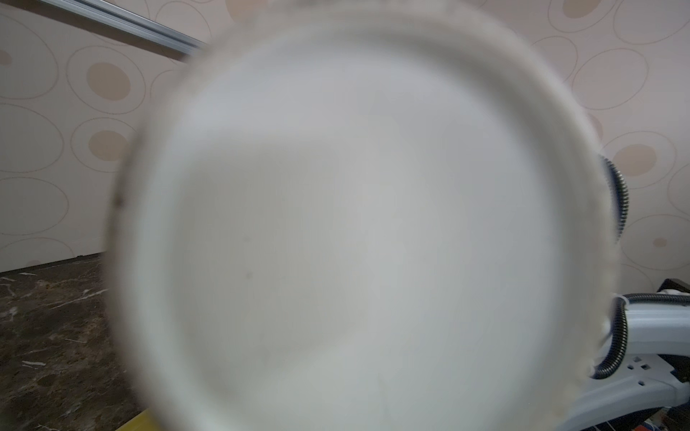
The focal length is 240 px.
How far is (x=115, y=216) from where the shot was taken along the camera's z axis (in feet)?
0.297

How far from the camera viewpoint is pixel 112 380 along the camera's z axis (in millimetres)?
344

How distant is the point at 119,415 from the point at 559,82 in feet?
3.004

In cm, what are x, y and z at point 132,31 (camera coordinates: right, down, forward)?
(-34.3, -28.2, 39.4)

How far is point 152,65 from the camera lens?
0.461 m

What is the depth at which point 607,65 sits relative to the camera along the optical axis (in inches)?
19.01

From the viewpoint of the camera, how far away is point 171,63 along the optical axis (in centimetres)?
48.3

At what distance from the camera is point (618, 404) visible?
1.077 ft

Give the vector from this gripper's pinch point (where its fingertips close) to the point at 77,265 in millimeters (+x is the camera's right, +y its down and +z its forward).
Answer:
(-514, 40, 375)

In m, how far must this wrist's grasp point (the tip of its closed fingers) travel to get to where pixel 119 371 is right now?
0.448

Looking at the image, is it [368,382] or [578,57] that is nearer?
[368,382]

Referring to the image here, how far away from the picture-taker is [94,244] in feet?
1.714

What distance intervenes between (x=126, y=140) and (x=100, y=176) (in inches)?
3.31

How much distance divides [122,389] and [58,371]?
0.087 meters

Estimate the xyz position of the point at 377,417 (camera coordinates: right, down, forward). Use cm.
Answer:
(1.3, 7.1, 9.0)

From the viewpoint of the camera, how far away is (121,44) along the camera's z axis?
1.376ft

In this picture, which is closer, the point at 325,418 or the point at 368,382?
the point at 325,418

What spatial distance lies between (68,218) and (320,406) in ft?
2.205

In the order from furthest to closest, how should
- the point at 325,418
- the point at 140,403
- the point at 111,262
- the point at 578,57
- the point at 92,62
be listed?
1. the point at 578,57
2. the point at 92,62
3. the point at 140,403
4. the point at 111,262
5. the point at 325,418

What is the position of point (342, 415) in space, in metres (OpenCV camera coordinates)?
(0.000, 0.062, 0.080)

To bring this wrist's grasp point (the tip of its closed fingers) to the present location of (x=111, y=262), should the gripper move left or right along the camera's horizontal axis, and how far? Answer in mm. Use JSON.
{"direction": "left", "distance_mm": 86}

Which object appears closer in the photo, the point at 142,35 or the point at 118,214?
the point at 118,214

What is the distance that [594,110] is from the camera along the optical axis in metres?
0.500

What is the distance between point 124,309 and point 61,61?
20.95 inches

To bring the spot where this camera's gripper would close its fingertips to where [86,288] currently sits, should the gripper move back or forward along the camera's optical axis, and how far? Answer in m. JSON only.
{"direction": "forward", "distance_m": 0.343}

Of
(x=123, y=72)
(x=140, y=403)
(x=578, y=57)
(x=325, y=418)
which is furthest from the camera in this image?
(x=578, y=57)

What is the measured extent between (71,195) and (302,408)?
0.638 meters
